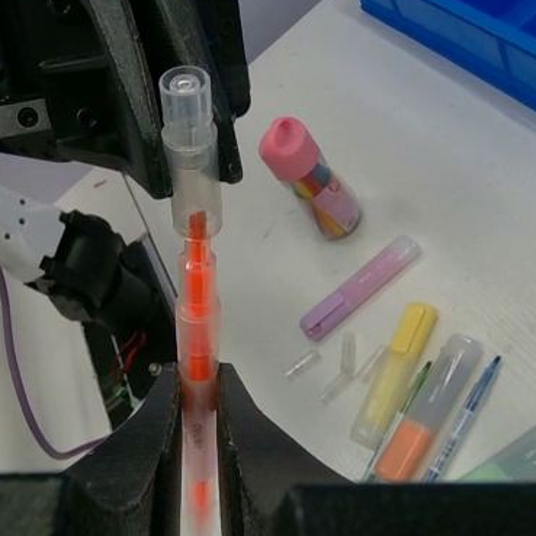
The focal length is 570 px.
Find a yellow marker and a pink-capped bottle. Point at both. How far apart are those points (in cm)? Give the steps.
Yellow marker: pixel (385, 401), depth ≈ 42.1 cm
Pink-capped bottle: pixel (291, 151), depth ≈ 43.8 cm
Offset across the image ≈ 20.0 cm
Depth offset = 43.8 − 42.1 = 1.7 cm
Straight-line distance = √(offset across the image² + depth offset²) = √(20.0² + 1.7²) = 20.1 cm
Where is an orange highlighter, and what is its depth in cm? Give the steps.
Position in the image: (410, 442)
Edges: (413, 402), (444, 420)
Size in the image = √((444 − 413)² + (420 − 402)²) = 36 px
Actual size ≈ 2.4 cm
Depth = focal length × actual size ÷ size in the image = 570 × 2.4 ÷ 36 = 38.0 cm
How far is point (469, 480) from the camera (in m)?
0.363
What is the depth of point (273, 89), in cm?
68.7
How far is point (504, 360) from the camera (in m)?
0.396
